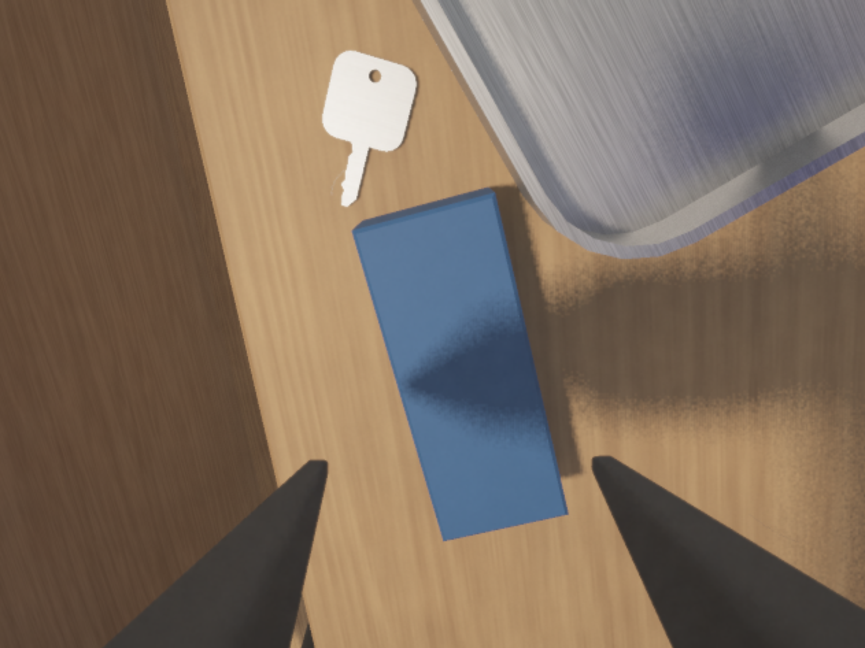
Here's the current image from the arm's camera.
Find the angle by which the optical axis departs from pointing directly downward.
16°
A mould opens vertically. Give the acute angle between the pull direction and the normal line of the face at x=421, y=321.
0°
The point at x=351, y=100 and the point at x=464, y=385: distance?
3.8 inches
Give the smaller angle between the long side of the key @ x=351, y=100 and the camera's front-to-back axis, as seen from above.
13°
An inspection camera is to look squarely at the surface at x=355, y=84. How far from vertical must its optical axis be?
0°
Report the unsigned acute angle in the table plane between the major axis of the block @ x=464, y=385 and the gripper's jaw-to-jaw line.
75°
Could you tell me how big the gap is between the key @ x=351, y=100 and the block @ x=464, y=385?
0.3 inches
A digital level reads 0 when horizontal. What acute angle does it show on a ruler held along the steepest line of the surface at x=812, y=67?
0°
